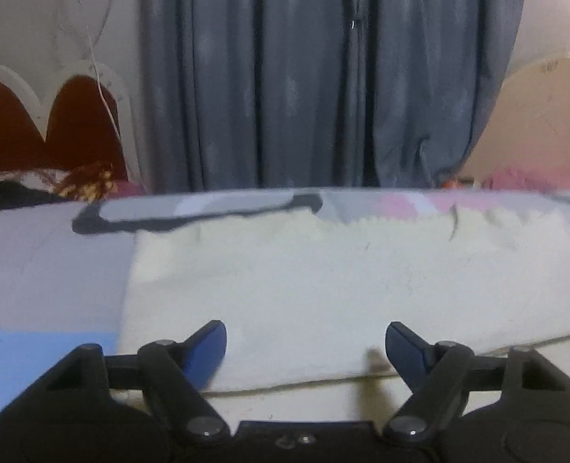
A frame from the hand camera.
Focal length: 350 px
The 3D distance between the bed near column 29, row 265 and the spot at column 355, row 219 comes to 292 mm.
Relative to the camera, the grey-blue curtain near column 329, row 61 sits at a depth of 1045 mm.
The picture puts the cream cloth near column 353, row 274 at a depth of 225 mm.
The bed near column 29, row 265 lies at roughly 235 mm from the camera.
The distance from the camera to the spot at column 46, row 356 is 158 mm.
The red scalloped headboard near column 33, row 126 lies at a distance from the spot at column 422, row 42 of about 1419 mm.
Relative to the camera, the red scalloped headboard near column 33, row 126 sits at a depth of 1005 mm.
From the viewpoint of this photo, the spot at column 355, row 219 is 298 mm away.
